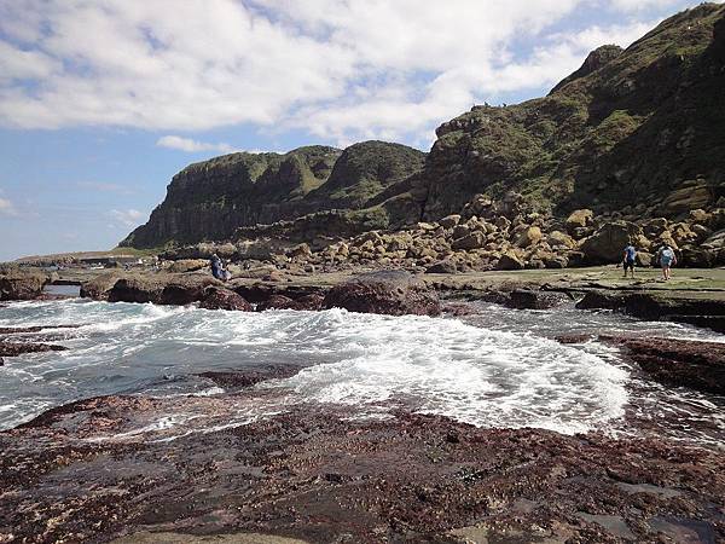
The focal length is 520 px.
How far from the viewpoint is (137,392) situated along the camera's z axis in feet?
35.6

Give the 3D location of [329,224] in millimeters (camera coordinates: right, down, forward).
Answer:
(-4741, -6809, 74062)

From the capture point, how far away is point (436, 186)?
7006cm

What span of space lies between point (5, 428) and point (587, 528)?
891 cm

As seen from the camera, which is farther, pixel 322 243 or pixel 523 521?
pixel 322 243

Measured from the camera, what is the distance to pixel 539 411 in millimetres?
8578

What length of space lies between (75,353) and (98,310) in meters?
13.3

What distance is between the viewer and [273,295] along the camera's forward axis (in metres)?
27.0

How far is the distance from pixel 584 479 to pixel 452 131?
7620 centimetres

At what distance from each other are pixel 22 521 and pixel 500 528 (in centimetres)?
481

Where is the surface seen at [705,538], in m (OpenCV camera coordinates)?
(3.13, 2.44, 4.75)

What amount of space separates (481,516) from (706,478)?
9.17ft

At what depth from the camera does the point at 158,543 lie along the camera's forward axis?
4.61 metres

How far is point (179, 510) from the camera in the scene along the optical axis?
5.36 metres

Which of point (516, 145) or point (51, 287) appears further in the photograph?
point (516, 145)

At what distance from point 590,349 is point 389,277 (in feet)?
35.3

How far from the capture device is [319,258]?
4884 centimetres

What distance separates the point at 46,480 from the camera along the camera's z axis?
636cm

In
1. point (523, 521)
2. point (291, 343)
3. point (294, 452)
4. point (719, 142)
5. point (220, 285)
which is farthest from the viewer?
point (719, 142)

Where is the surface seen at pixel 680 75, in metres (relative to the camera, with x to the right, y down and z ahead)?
(31.62, -19.50, 51.56)

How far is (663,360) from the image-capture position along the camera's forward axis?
35.5ft

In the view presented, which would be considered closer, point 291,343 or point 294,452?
point 294,452

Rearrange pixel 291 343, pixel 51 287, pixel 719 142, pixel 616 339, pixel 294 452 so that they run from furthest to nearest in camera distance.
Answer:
pixel 51 287
pixel 719 142
pixel 291 343
pixel 616 339
pixel 294 452
